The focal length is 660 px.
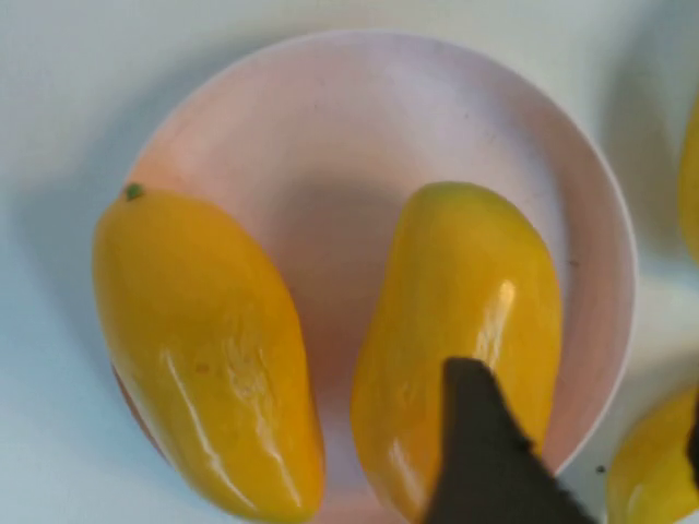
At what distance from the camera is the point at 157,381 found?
0.197m

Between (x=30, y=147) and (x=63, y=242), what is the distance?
0.036 meters

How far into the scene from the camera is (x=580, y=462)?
25.5 centimetres

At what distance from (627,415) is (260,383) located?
0.142m

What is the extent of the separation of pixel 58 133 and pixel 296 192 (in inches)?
3.49

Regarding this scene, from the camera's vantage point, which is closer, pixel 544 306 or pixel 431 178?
pixel 544 306

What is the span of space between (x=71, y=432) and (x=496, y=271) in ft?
0.615

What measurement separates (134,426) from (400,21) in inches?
7.25

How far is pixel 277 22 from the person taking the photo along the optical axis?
0.736 feet

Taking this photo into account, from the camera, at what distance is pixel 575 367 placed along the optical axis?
0.790 feet

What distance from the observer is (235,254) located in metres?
0.193

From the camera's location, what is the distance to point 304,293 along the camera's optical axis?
24.6 centimetres

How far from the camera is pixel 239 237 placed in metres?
0.200

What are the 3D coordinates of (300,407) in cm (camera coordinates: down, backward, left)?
(4.4, -20.9, 1.4)

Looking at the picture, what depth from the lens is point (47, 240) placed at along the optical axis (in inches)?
9.86

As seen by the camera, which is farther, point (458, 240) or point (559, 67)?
point (559, 67)

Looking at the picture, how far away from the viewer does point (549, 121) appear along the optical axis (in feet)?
0.710

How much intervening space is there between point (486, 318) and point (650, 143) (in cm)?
9.6

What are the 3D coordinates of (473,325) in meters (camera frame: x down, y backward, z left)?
(0.015, -0.181, -0.035)

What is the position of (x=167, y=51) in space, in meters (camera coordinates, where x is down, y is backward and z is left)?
(-0.076, -0.230, 0.062)
